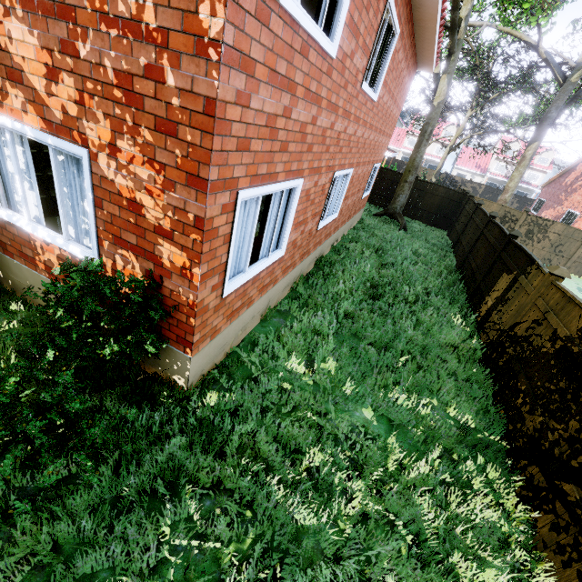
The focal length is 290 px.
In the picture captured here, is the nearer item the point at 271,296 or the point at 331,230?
the point at 271,296

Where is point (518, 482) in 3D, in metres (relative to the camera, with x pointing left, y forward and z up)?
(-3.28, 4.20, -2.76)

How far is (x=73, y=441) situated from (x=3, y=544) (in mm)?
965

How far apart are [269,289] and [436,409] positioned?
369cm

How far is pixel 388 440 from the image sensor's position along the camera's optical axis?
427 cm

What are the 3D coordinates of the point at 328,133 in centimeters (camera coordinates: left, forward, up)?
(-66, 509, 276)

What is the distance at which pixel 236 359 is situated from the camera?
4.96 m

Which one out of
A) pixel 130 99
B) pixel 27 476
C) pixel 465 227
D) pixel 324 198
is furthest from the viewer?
pixel 465 227

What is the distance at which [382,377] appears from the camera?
5.27 m

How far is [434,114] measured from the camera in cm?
1377

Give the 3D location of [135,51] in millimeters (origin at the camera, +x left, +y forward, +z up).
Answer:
(1297, 2434, 2004)

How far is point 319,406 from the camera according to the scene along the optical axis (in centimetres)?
455

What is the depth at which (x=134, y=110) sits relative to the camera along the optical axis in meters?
2.66

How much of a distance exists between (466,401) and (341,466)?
336 centimetres

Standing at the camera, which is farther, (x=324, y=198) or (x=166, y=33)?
(x=324, y=198)

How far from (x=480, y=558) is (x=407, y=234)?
1339 centimetres

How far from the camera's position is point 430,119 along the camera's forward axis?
45.6 ft

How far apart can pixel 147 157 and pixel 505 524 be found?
19.5 ft

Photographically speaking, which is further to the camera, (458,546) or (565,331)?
(565,331)

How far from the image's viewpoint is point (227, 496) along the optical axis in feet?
10.6

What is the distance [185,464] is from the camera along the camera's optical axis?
340cm

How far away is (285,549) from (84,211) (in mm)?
4524

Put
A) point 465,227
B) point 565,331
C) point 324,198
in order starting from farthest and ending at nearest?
point 465,227 > point 324,198 > point 565,331
